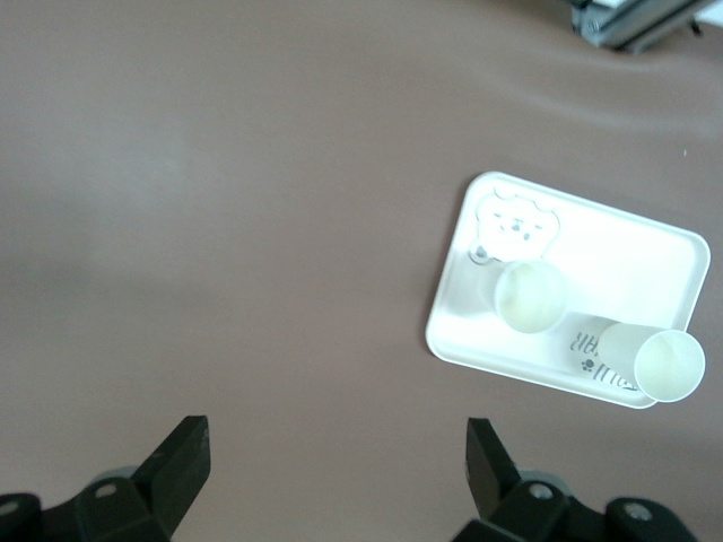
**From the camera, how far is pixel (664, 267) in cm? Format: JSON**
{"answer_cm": 52.4}

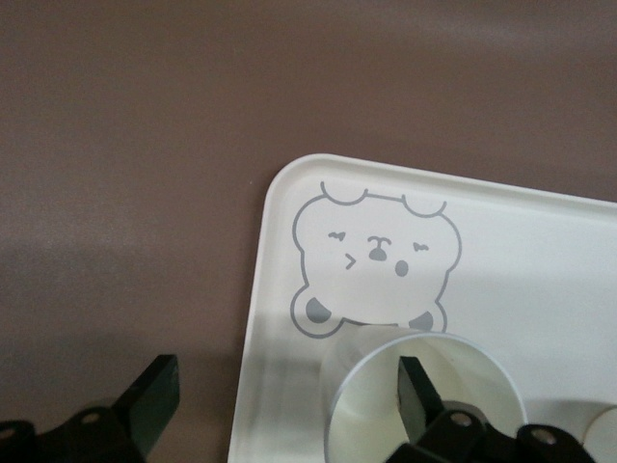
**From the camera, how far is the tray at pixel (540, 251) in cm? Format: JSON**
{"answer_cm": 23.5}

